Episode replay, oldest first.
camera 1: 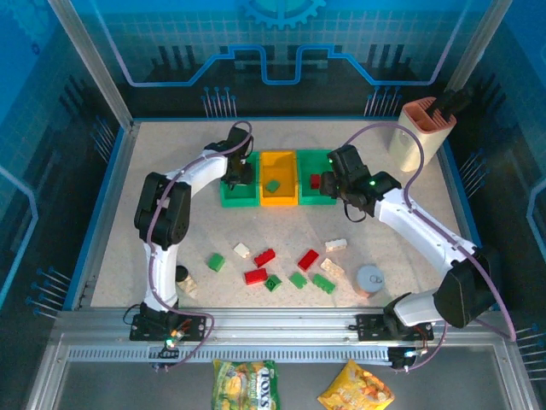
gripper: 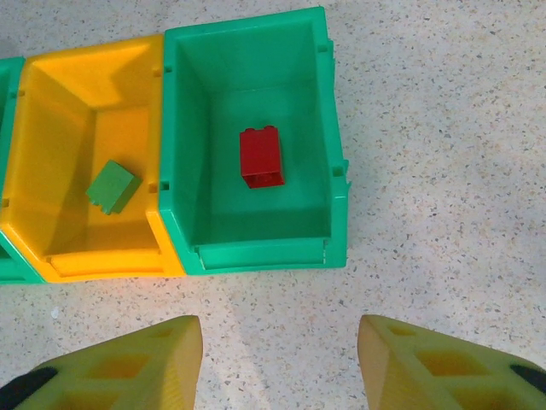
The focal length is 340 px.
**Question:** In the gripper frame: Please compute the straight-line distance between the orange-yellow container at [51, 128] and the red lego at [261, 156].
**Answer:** 0.179 m

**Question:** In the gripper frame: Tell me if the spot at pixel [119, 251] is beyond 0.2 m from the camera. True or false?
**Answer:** true

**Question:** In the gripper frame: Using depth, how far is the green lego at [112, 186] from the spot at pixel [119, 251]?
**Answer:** Looks like 0.072 m.

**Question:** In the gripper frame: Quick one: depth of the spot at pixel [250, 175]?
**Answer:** The camera is 0.261 m from the spot at pixel [250, 175].

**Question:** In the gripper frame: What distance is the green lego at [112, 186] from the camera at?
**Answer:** Its depth is about 0.297 m.

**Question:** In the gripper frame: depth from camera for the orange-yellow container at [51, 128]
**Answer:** Estimated at 0.277 m.

